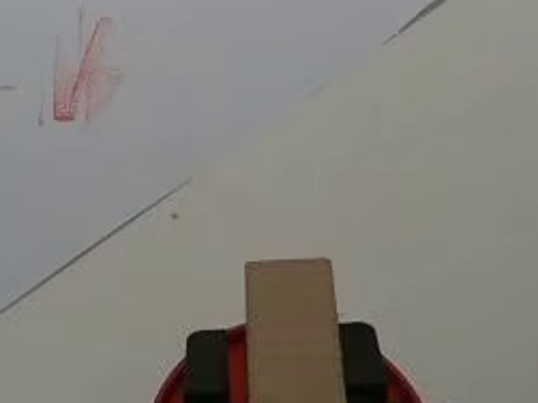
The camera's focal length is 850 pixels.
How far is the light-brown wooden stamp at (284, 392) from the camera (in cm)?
15.2
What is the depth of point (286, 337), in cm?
15.7
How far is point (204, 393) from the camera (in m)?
0.154
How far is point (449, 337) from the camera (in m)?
0.226
